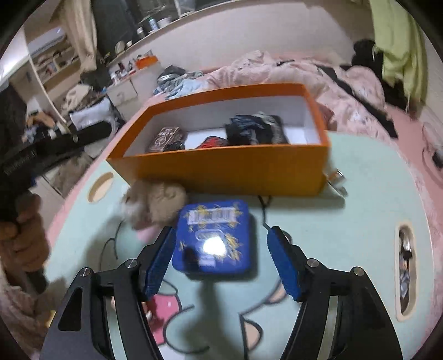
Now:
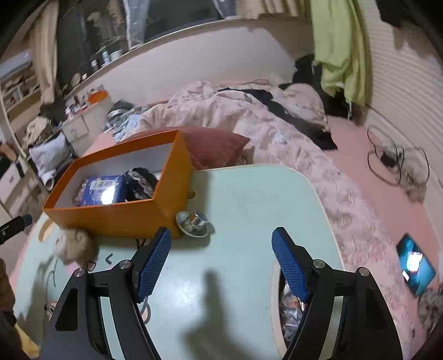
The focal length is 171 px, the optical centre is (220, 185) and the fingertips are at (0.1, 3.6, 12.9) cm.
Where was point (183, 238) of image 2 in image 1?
[320, 198]
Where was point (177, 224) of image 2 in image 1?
[325, 179]
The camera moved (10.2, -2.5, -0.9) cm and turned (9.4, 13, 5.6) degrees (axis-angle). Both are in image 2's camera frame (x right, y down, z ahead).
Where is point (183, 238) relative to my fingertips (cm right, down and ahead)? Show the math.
In image 1: (320, 198)
Lens distortion: too large to triangulate
Depth ~ 16.9 cm
Right of the camera ~ -3.8 cm
Down from the camera ~ 5.4 cm
Offset = (right, down, depth) - fingertips = (-3.8, 5.4, 16.9) - (0.1, 3.6, 12.9) = (-3.9, 1.8, 4.0) cm
Between the fingers? no
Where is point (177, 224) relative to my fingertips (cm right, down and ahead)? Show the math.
In image 1: (325, 179)
Lens distortion: too large to triangulate
Depth ~ 15.9 cm
Right of the camera ~ -4.2 cm
Down from the camera ~ 3.8 cm
Offset = (right, down, depth) - fingertips = (-4.2, 3.8, 15.9) - (0.1, 3.6, 12.9) = (-4.3, 0.2, 3.0) cm
Between the fingers? no
